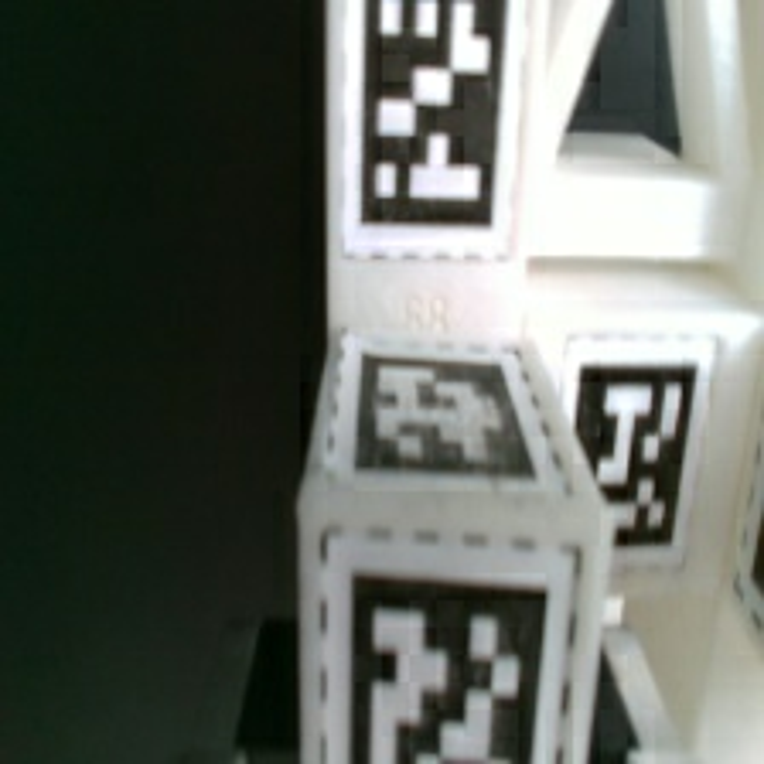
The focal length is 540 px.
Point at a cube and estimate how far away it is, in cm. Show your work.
Location: (458, 533)
Edges: (301, 549), (608, 549)
Size in pixels = 608 - 301 = 307 px
Actual size ≈ 3.2 cm
Depth = focal length · actual size / size in pixels = 540 · 3.2 / 307 = 5.6 cm
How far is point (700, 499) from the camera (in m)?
0.095
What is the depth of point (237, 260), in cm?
18.2
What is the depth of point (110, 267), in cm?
18.0
